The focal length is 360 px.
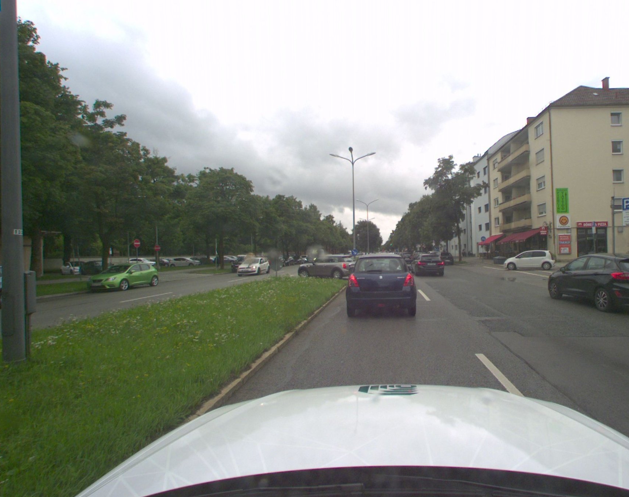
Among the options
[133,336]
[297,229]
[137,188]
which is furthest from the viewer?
[297,229]

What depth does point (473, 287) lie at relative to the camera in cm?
1418

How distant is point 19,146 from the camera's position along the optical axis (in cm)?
468

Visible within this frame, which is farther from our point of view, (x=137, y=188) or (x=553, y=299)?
(x=137, y=188)

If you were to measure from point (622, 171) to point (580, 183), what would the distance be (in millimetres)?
4251

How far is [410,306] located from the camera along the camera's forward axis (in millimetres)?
7928

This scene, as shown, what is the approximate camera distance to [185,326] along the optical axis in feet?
22.6

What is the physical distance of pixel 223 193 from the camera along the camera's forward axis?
136 feet

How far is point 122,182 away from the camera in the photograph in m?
25.6

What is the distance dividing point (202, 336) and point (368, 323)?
3.55 meters

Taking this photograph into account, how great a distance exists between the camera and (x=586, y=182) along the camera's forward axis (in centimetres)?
2940

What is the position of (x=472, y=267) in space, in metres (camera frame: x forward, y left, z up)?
(29.80, -14.24, -1.72)

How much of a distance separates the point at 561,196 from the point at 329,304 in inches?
1203

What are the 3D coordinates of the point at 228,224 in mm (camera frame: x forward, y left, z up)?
(41654, 8958, 2585)

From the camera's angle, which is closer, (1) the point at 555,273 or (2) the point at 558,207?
(1) the point at 555,273

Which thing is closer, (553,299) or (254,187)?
(553,299)

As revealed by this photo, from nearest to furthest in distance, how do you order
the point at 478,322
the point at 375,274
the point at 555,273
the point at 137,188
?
1. the point at 478,322
2. the point at 375,274
3. the point at 555,273
4. the point at 137,188

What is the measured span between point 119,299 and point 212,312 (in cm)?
960

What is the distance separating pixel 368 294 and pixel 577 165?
3306 centimetres

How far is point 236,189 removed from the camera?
40.4 meters

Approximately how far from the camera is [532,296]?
1076 cm

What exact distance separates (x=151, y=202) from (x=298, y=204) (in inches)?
1596

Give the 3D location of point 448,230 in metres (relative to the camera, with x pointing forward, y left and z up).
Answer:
(44.69, -17.95, 2.30)
